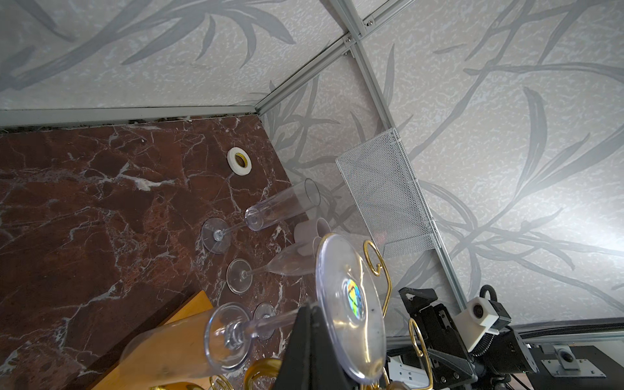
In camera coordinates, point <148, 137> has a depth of 16.1 inches.
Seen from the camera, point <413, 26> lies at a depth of 23.0 inches.
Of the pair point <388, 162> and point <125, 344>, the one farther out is point <388, 162>.
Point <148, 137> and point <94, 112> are 3.0 inches apart.
